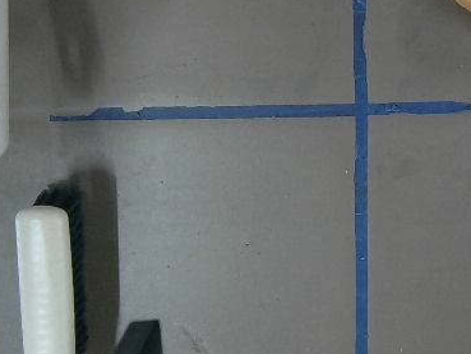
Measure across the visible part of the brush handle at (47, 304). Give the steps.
Real span: about 3.8 cm
Edges: (20, 307), (72, 303)
Apparent span = sqrt((72 - 20)^2 + (307 - 303)^2) = 52 px
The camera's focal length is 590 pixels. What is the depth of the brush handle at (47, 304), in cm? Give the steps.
Distance from the camera = focal length * real span / apparent span = 590 * 3.8 / 52 = 43.1 cm
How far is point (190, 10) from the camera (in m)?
0.466
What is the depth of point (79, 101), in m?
0.476
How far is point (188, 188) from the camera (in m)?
0.481
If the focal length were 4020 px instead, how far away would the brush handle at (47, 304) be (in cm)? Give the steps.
Distance from the camera = focal length * real span / apparent span = 4020 * 3.8 / 52 = 293.8 cm
